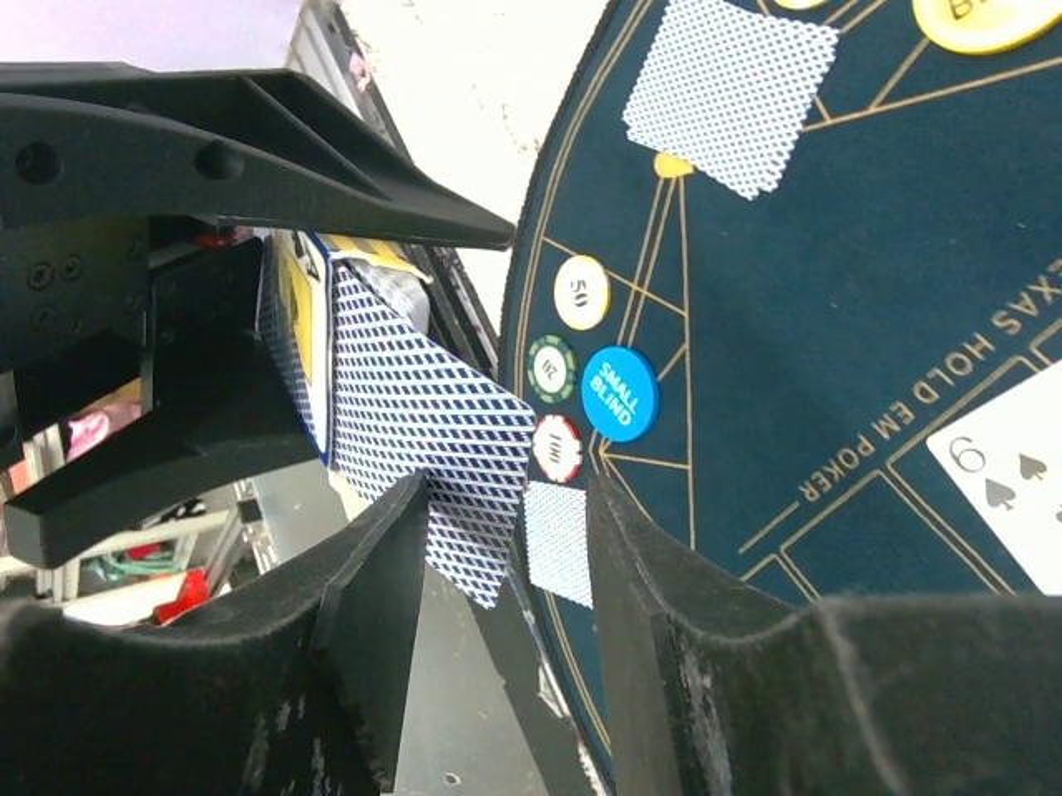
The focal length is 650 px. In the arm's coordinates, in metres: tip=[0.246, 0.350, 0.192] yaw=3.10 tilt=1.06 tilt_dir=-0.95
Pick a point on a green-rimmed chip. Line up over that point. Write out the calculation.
Green-rimmed chip: pixel (551, 357)
Going straight down, the gripper lands at: (510, 487)
Error right in the image ≈ -0.168 m (as if seen from straight overhead; perspective puts the point's pixel right of the landing spot)
Error up in the image ≈ 0.020 m
Image right, in the arm's axes = (cos(yaw), sin(yaw)) = (cos(3.10), sin(3.10)) = (-0.999, 0.042)
Image up, in the arm's axes = (-sin(yaw), cos(yaw)) = (-0.042, -0.999)
Move = error right × image right + error up × image up = -0.168 × (-0.999, 0.042) + 0.020 × (-0.042, -0.999) = (0.167, -0.027) m
Goal = tip + move = (0.246, 0.350) + (0.167, -0.027) = (0.413, 0.323) m
Length of the move = √(0.167² + (-0.027)²) = 0.169 m
Lined up to begin with (within 0.02 m)? 0.169 ≥ 0.02, so no
